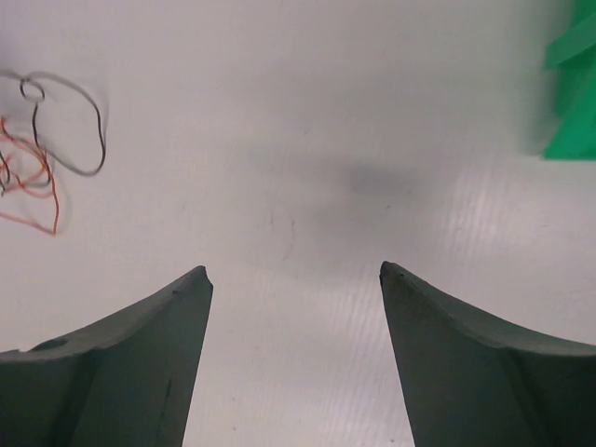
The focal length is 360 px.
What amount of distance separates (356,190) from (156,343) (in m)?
0.186

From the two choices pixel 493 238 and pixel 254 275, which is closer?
pixel 493 238

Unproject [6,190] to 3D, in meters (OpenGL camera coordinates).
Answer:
(-0.283, 0.037, -0.348)

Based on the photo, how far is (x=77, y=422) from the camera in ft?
0.204

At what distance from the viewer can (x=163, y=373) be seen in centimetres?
9.7

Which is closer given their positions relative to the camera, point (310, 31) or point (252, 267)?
point (310, 31)

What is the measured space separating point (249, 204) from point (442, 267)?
14.6 centimetres

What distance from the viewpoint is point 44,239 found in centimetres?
34.5

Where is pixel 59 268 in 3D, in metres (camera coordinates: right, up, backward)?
(-0.230, -0.038, -0.345)

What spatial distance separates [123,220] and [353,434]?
10.26 inches

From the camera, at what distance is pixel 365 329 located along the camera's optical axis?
0.878 ft

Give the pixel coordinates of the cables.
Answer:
(42, 163)

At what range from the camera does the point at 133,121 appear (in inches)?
11.63

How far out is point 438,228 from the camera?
242mm

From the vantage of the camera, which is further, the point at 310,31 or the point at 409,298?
the point at 310,31

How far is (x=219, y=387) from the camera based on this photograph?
0.314 metres

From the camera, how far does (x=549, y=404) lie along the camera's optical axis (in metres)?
0.055

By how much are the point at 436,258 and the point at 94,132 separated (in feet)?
0.963
